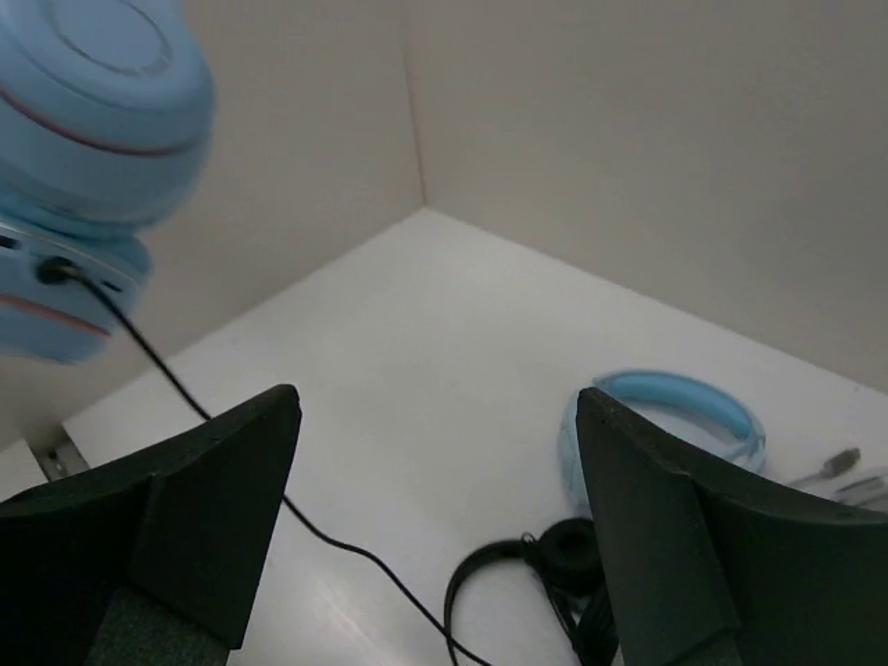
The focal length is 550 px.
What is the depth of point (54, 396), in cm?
69.6
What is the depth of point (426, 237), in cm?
98.3
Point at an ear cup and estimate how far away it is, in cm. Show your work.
Location: (565, 554)
Endpoints: (558, 523), (573, 593)
Span in pixels = √((573 - 558)² + (593 - 523)²) = 72 px
Real span ≈ 6.3 cm
Distance = focal length × real span / span in pixels = 550 × 6.3 / 72 = 48.1 cm
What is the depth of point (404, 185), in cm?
100.4
